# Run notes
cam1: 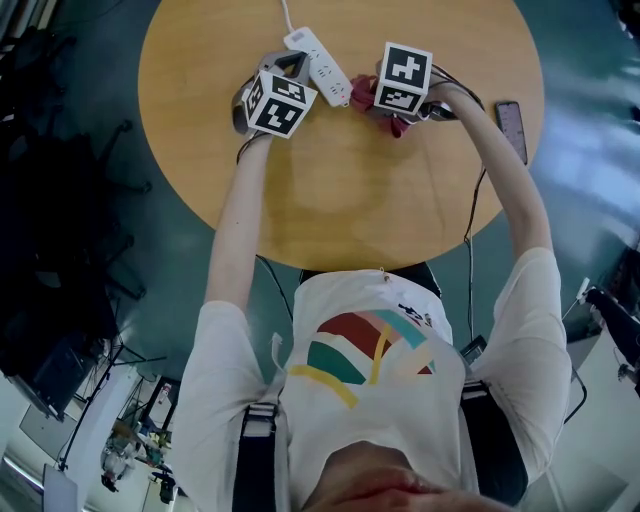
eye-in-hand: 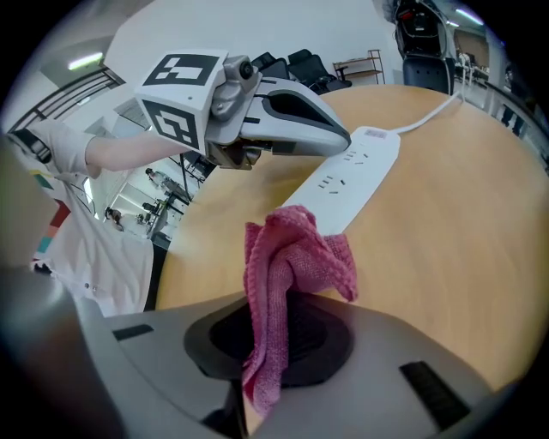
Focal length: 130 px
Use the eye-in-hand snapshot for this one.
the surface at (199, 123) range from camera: 0.082 meters
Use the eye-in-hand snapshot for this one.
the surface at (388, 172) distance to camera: 0.110 meters
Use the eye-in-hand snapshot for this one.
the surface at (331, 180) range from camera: 0.143 meters
